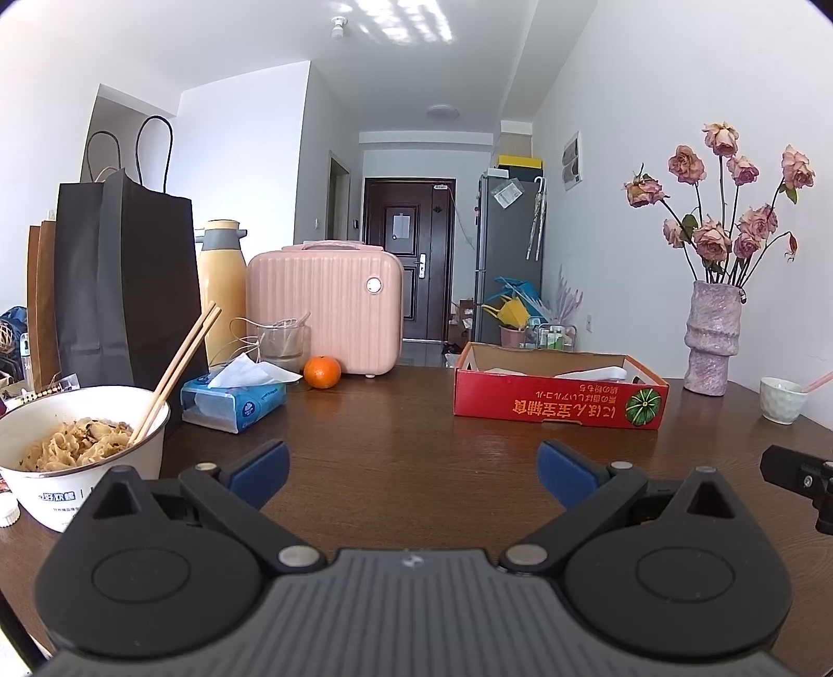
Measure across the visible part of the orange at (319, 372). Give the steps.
Real size ~ 6.6 cm
Edge pixels: (303, 372), (341, 372)
Size in pixels = 341 - 303 = 38 px
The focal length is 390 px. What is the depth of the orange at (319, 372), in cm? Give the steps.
Distance = focal length * real size / size in pixels = 390 * 6.6 / 38 = 67.7 cm
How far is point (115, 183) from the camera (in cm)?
31.5
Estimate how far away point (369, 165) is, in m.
4.686
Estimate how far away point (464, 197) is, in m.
4.698
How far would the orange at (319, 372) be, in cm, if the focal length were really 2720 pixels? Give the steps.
Distance = focal length * real size / size in pixels = 2720 * 6.6 / 38 = 472.4 cm
